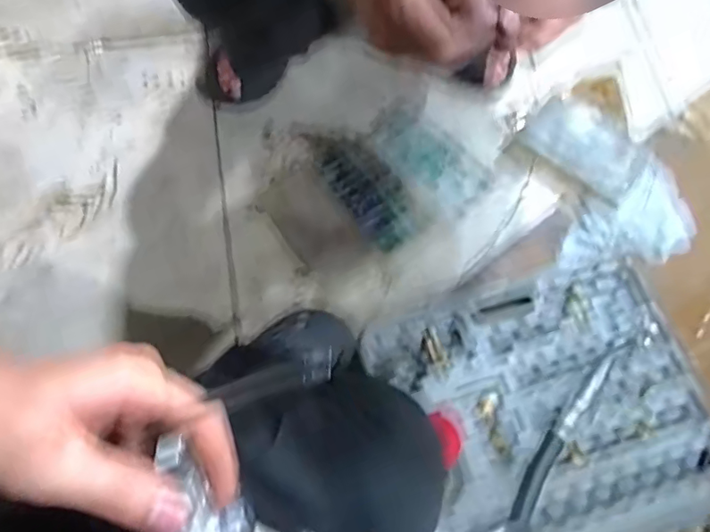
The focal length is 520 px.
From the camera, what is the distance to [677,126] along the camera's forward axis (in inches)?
39.30

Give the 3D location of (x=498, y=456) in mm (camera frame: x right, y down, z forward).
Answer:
(194, 260, 728)

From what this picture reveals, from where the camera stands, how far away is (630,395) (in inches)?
30.58

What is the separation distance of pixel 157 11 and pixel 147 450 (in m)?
0.921

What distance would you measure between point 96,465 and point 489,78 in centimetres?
92.8

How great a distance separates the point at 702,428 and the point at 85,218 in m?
0.962

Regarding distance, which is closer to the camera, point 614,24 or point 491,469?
point 491,469

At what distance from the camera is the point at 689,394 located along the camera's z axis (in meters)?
0.794

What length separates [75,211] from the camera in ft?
2.607

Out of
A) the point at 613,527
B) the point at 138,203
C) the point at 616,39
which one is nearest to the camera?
the point at 613,527

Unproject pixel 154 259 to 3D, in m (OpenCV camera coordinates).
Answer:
(-0.308, -0.010, 0.777)

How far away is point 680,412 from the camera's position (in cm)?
78.7

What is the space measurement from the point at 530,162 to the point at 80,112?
0.776m

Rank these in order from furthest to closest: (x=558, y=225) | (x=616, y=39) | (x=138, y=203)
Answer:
(x=616, y=39) → (x=558, y=225) → (x=138, y=203)

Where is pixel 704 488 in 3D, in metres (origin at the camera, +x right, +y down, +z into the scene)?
(0.464, 0.298, 0.738)

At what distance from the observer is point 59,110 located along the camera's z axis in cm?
84.3

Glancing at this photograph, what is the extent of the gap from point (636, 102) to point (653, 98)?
0.120 feet

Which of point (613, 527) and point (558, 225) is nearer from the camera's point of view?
point (613, 527)

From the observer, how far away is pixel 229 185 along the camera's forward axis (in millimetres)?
840

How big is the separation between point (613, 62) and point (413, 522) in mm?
957

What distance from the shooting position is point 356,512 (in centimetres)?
29.9

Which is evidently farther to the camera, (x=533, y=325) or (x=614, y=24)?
(x=614, y=24)

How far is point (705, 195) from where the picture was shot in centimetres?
96.5
